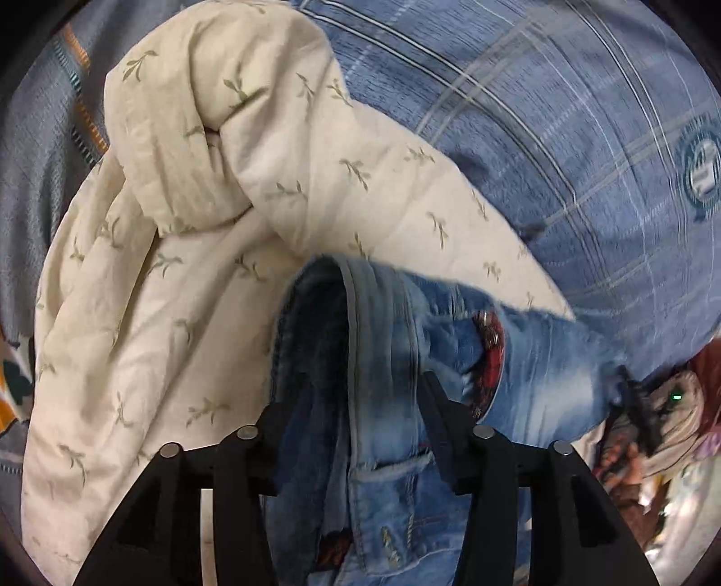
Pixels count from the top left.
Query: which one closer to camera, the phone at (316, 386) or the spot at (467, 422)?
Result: I can't spot any phone.
Query: At what distance from the camera does the spot at (280, 420) appear?
Result: Depth: 79 millimetres.
